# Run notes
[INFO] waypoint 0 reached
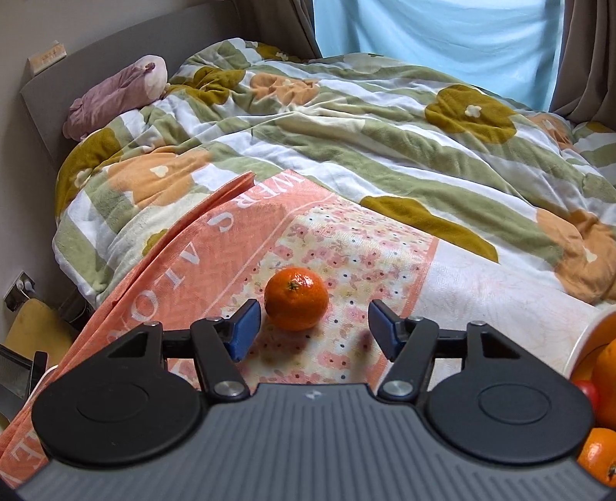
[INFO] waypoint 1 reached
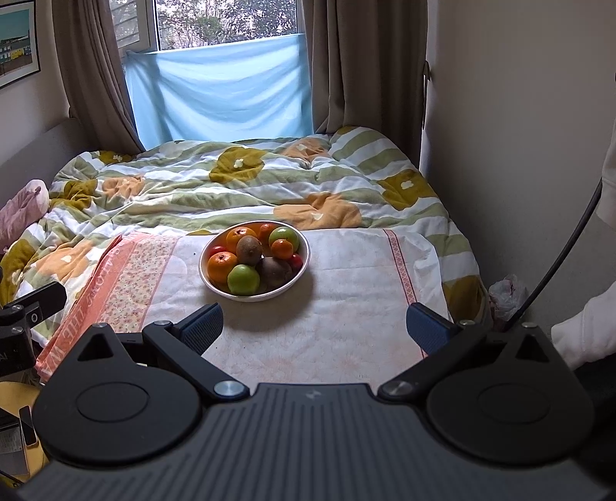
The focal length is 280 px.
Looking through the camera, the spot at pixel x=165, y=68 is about 53.7 in away.
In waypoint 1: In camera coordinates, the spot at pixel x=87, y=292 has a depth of 17.2 in.
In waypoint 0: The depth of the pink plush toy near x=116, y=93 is 26.8 in.
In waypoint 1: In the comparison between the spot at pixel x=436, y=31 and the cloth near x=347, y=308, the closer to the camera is the cloth near x=347, y=308.
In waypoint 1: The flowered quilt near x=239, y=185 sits 43.2 in from the camera.
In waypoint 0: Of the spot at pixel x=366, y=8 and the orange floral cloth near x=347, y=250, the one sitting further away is the spot at pixel x=366, y=8.
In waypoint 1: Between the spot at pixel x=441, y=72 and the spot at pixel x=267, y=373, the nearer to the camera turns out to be the spot at pixel x=267, y=373.
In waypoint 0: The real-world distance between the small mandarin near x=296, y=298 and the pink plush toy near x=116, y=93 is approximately 37.6 in.
